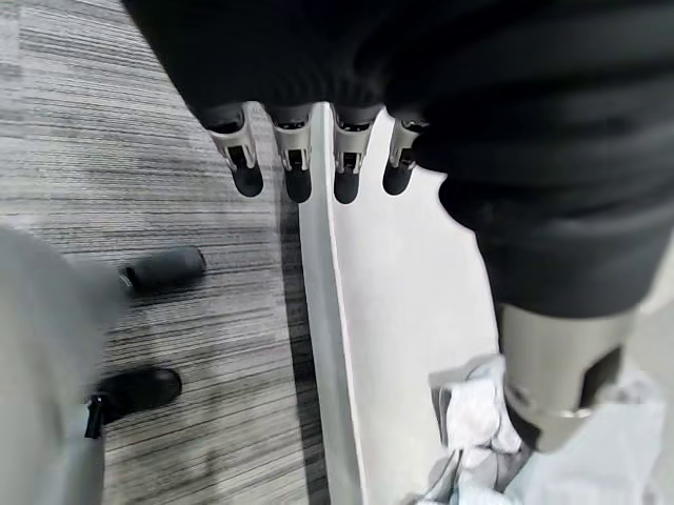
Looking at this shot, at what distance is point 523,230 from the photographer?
0.197 ft

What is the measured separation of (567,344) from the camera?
0.218 feet

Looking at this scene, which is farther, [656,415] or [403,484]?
[656,415]

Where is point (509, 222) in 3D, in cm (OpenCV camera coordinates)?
(3.0, -0.9, 6.1)

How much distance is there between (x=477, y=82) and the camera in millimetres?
54

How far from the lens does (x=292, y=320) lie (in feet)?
2.29

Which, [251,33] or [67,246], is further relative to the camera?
[67,246]

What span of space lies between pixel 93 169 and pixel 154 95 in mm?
178

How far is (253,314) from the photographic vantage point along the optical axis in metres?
0.66

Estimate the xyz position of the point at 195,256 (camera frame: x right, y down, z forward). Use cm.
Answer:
(-27.8, -2.8, 61.4)

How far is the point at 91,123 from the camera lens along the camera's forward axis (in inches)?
22.50

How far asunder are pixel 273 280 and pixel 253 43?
0.64 m

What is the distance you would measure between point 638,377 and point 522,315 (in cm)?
55.1

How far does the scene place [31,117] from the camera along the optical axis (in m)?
0.54

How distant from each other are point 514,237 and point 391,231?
0.31m

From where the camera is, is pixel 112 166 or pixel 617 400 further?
pixel 112 166

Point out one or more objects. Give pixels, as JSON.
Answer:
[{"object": "sweatshirt", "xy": [474, 416]}]

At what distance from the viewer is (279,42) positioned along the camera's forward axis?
6.2cm
